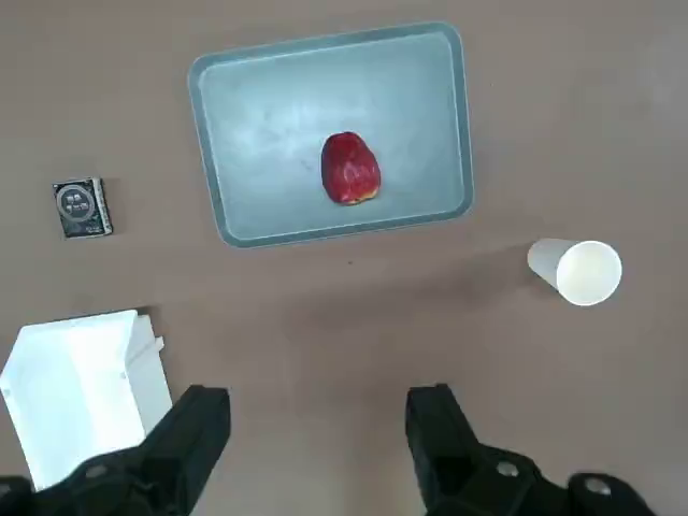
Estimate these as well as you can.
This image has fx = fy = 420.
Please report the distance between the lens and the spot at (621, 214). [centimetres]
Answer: around 57.7 cm
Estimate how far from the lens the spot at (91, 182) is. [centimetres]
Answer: around 53.5 cm
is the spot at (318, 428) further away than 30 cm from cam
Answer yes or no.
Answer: yes
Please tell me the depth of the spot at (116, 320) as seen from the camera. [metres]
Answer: around 0.531 m
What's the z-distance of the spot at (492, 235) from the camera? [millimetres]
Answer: around 580 mm
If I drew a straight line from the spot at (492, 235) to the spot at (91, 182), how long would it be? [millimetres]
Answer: around 541 mm
